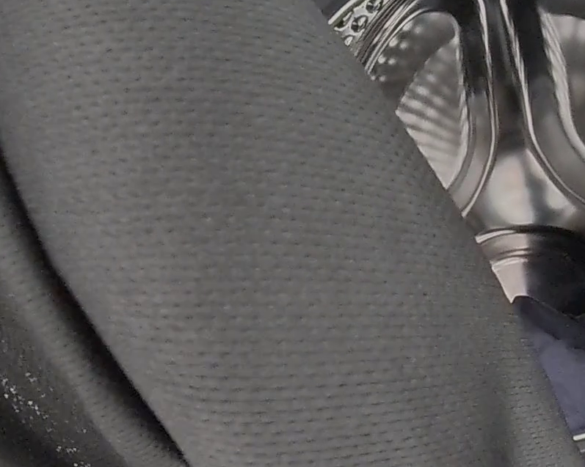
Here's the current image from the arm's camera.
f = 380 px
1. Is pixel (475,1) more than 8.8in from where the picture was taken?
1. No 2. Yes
2
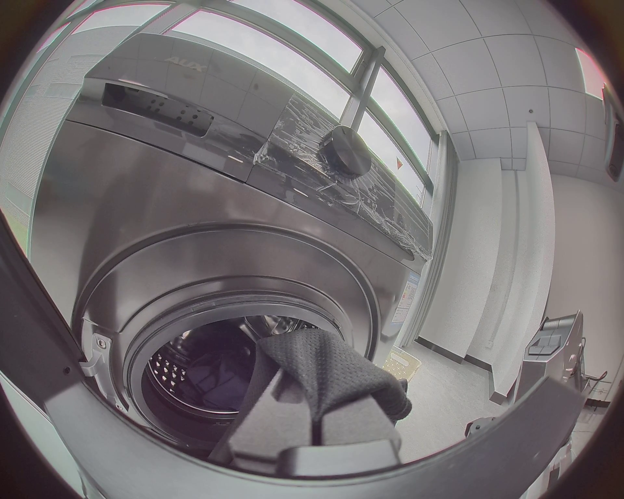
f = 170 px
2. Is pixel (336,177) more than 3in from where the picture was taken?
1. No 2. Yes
2
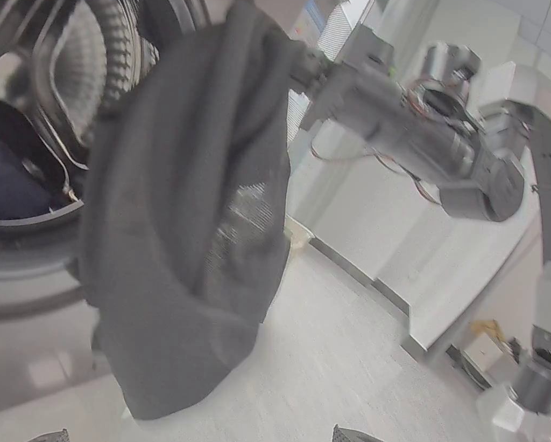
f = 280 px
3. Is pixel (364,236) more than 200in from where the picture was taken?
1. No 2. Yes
1
